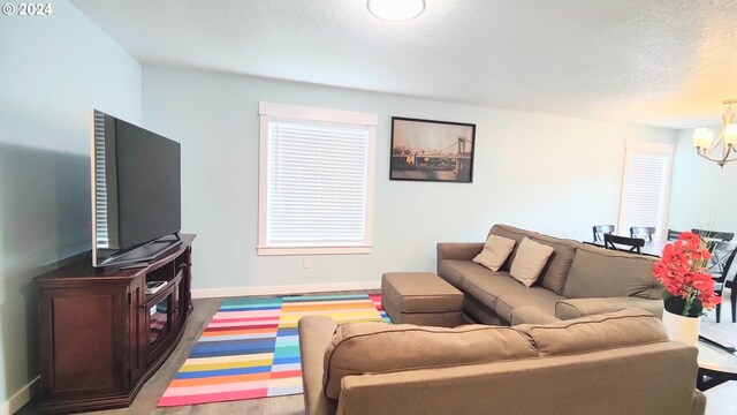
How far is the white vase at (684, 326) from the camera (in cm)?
151.1
